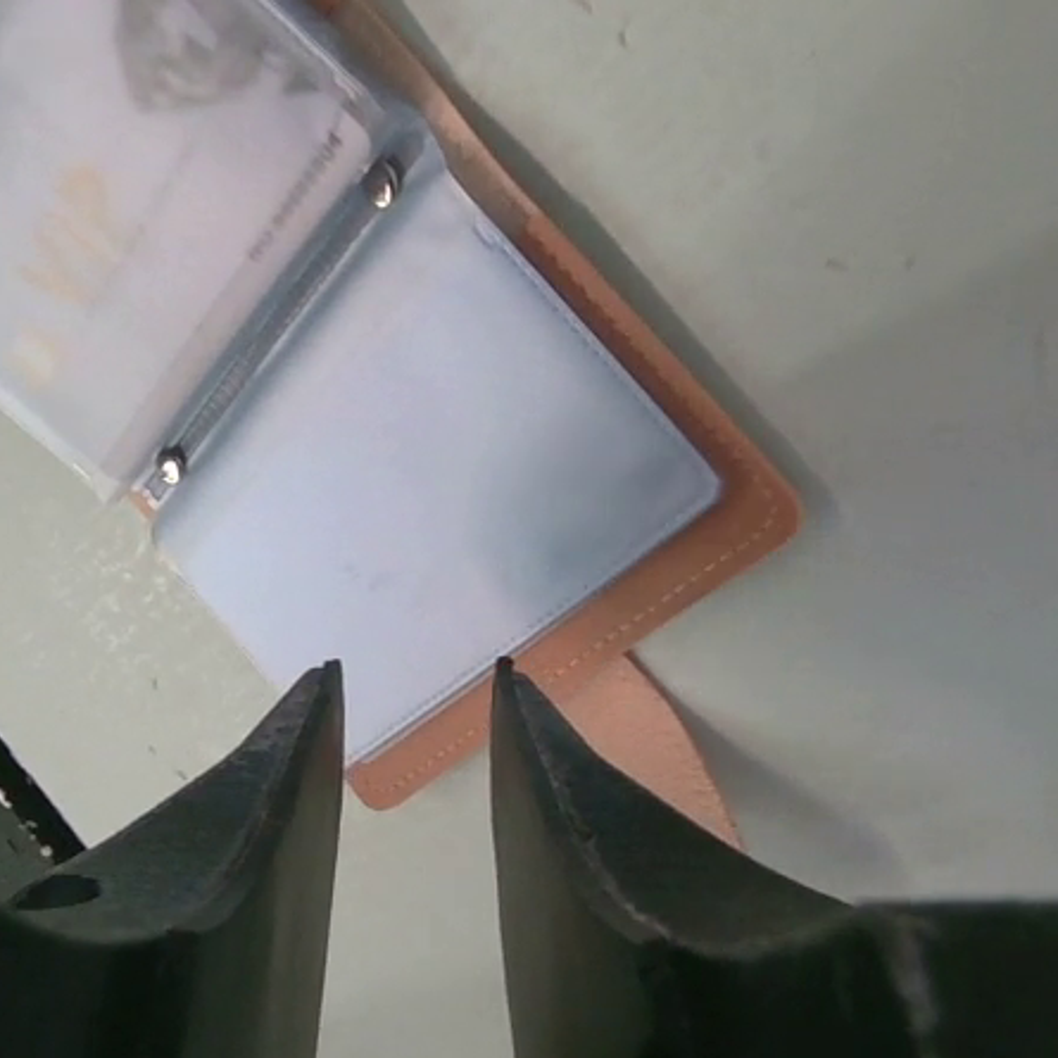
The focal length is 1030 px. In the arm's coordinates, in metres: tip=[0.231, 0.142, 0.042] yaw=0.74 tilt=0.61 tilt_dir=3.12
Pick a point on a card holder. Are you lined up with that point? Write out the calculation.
Card holder: pixel (448, 481)
Going straight down, the gripper lands at: (487, 607)
Gap right in the picture: about -0.007 m
Gap up in the picture: about 0.022 m
Picture right, in the arm's axes = (cos(yaw), sin(yaw)) = (cos(0.74), sin(0.74)) = (0.738, 0.674)
Picture up, in the arm's axes = (-sin(yaw), cos(yaw)) = (-0.674, 0.738)
Move = gap right * picture right + gap up * picture up = -0.007 * (0.738, 0.674) + 0.022 * (-0.674, 0.738) = (-0.020, 0.012) m
New position = tip + move = (0.231, 0.142) + (-0.020, 0.012) = (0.211, 0.154) m
Distance to move = sqrt((-0.020)^2 + 0.012^2) = 0.023 m
Lined up (within 0.02 m)? 0.023 >= 0.02, so no
